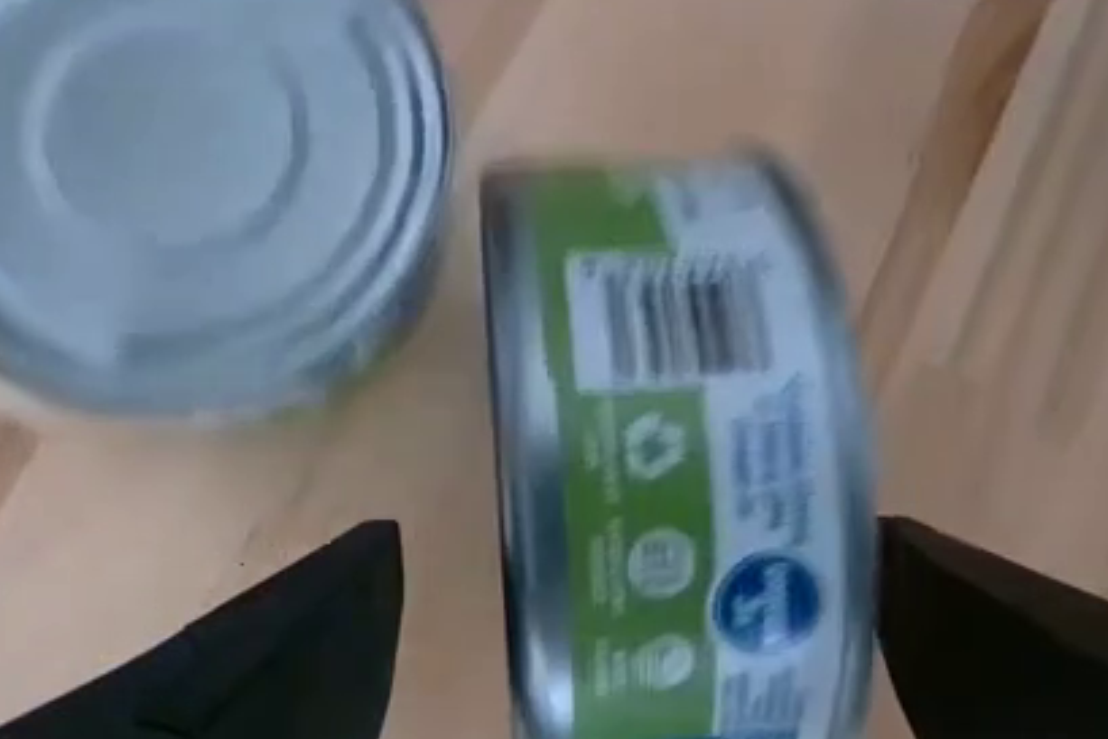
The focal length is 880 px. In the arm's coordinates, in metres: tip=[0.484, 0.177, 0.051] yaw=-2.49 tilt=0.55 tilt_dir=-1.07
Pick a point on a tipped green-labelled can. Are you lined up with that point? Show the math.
Tipped green-labelled can: pixel (675, 485)
Spot straight below the gripper: (649, 555)
Offset right in the picture ≈ -0.003 m
Offset up in the picture ≈ 0.006 m
Picture right, in the arm's axes = (cos(yaw), sin(yaw)) = (cos(-2.49), sin(-2.49)) = (-0.795, -0.606)
Picture up, in the arm's axes = (-sin(yaw), cos(yaw)) = (0.606, -0.795)
Move = offset right * picture right + offset up * picture up = -0.003 * (-0.795, -0.606) + 0.006 * (0.606, -0.795) = (0.006, -0.003) m
New position = tip + move = (0.484, 0.177) + (0.006, -0.003) = (0.490, 0.174) m
Length of the move = sqrt(0.006^2 + (-0.003)^2) = 0.007 m
Lined up (within 0.02 m)? 0.007 < 0.02, so yes
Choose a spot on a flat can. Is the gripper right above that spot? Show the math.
Flat can: pixel (158, 161)
Spot straight below the gripper: (649, 555)
Offset right in the picture ≈ -0.071 m
Offset up in the picture ≈ 0.059 m
Picture right, in the arm's axes = (cos(yaw), sin(yaw)) = (cos(-2.49), sin(-2.49)) = (-0.795, -0.606)
Picture up, in the arm's axes = (-sin(yaw), cos(yaw)) = (0.606, -0.795)
Move = offset right * picture right + offset up * picture up = -0.071 * (-0.795, -0.606) + 0.059 * (0.606, -0.795) = (0.092, -0.004) m
New position = tip + move = (0.484, 0.177) + (0.092, -0.004) = (0.576, 0.173) m
Length of the move = sqrt(0.092^2 + (-0.004)^2) = 0.092 m
Lined up (within 0.02 m)? 0.092 >= 0.02, so no
